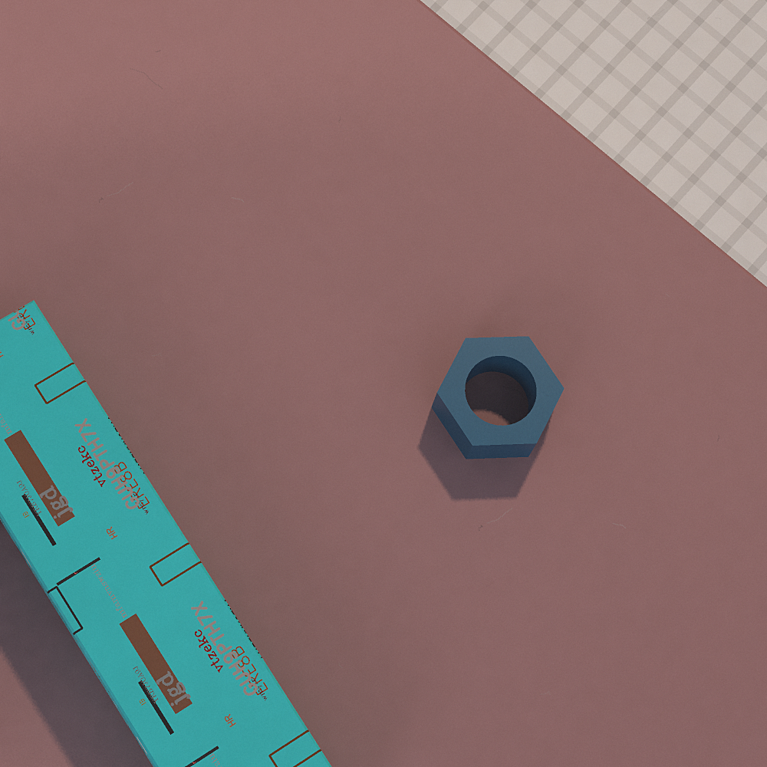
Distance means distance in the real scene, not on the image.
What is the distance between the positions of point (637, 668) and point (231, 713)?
145 millimetres

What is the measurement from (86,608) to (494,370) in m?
0.17

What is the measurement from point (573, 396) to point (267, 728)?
0.17 metres

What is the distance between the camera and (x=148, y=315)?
0.74 meters

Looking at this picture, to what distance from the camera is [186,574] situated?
2.234ft

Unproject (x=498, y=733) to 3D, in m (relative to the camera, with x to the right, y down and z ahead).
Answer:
(0.039, 0.119, 0.709)

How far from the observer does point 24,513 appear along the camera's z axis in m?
0.68

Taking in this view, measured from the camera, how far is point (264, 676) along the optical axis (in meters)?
0.67

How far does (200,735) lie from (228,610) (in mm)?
41

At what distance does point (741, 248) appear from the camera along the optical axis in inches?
70.09

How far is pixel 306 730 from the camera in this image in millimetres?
671

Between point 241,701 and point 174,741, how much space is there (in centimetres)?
2.5

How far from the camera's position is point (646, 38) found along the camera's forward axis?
5.990 ft

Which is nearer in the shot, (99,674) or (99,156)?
(99,674)

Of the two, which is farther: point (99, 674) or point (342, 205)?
point (342, 205)

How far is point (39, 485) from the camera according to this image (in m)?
0.69

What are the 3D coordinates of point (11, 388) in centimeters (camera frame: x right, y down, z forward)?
(-12.4, 0.2, 69.3)

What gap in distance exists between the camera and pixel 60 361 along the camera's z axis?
697 millimetres

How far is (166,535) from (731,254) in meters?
1.17

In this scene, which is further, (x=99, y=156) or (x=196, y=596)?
(x=99, y=156)

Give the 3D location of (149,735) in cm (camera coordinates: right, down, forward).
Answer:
(-7.5, 11.3, 66.6)
